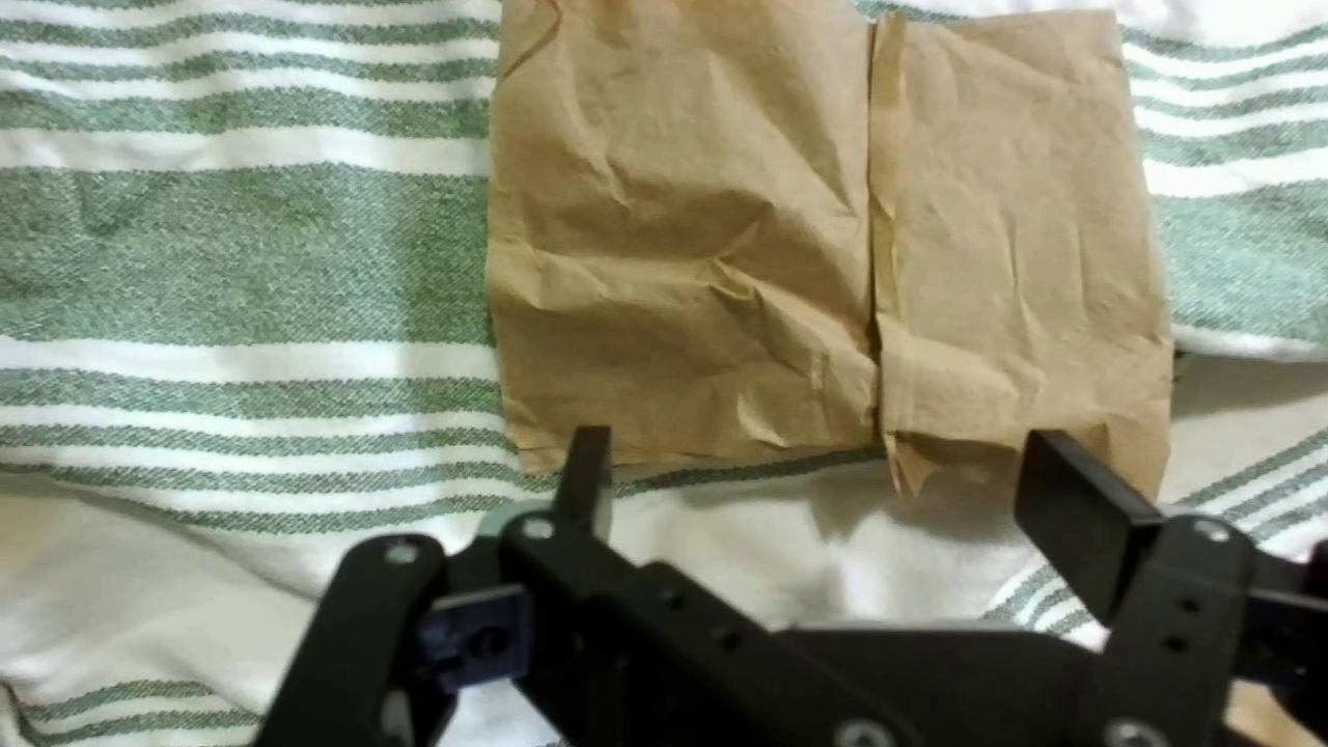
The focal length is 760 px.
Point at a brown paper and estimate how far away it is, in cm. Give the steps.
Position in the image: (1021, 297)
Endpoints: (876, 260), (1152, 250)
Size in pixels = sqrt((1152 - 876)^2 + (260 - 250)^2) = 276 px
Actual size: about 8.2 cm
Distance = focal length * actual size / size in pixels = 760 * 8.2 / 276 = 22.6 cm
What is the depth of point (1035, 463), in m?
0.153
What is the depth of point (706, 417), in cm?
23.8
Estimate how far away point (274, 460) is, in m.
0.240
